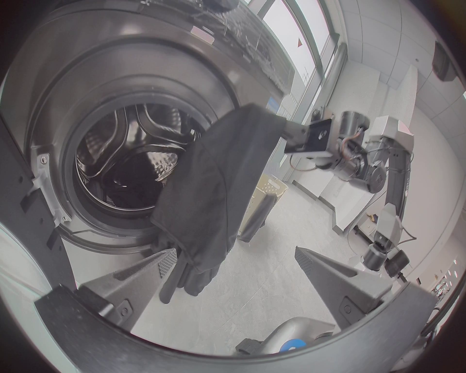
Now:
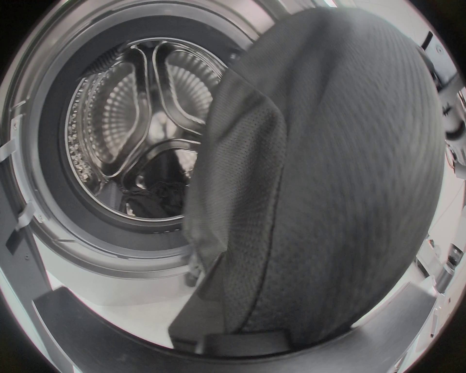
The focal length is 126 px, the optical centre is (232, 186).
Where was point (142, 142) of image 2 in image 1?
[120, 148]
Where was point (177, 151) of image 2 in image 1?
[147, 153]
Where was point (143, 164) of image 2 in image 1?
[119, 165]
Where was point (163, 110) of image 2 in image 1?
[137, 122]
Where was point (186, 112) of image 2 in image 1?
[155, 122]
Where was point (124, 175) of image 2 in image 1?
[103, 174]
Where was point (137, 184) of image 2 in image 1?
[115, 181]
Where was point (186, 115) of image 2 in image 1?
[155, 124]
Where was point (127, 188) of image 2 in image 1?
[106, 185]
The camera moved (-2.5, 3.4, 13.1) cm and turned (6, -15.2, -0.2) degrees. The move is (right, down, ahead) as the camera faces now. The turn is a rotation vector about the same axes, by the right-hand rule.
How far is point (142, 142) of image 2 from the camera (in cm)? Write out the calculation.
Same point in image 1: (120, 148)
Lens distortion: too large to triangulate
Depth by eye ≈ 30.3 cm
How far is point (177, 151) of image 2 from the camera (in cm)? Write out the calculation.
Same point in image 1: (147, 153)
Lens distortion: too large to triangulate
Depth by eye ≈ 37.9 cm
